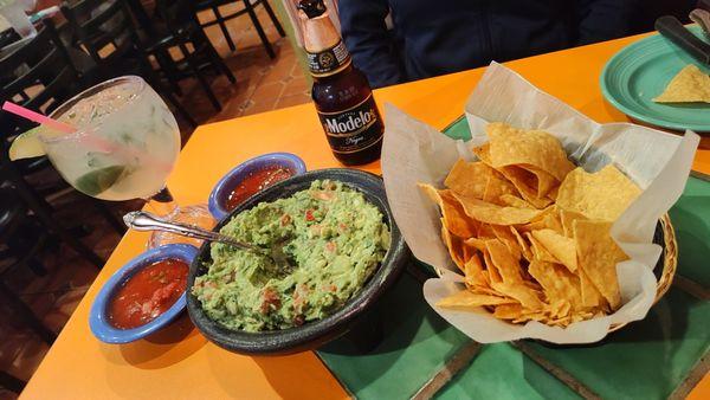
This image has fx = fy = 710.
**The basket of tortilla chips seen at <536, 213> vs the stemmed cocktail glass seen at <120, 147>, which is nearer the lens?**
The basket of tortilla chips

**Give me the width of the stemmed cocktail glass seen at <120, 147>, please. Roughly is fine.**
12 cm

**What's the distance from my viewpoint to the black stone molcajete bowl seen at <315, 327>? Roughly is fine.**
51 cm

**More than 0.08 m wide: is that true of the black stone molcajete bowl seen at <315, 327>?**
Yes

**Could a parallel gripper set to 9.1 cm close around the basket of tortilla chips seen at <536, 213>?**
No

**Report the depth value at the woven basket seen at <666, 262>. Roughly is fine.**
47 cm

